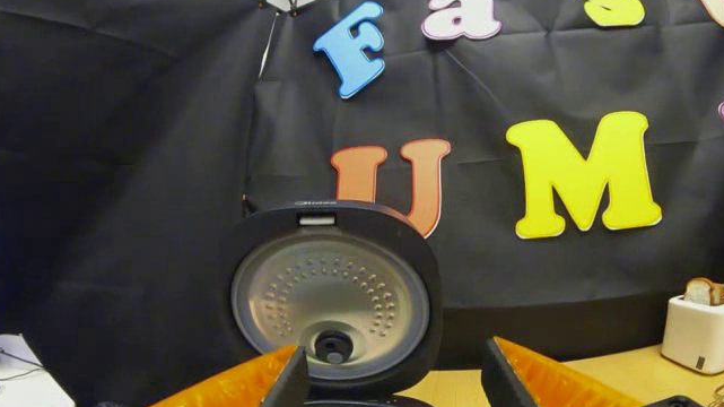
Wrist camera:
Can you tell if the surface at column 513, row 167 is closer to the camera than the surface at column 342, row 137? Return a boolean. true
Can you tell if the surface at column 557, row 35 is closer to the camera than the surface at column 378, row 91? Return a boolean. true
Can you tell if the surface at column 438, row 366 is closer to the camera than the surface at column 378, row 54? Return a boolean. true
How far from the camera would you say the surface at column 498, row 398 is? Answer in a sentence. The surface at column 498, row 398 sits about 11.2 cm away.
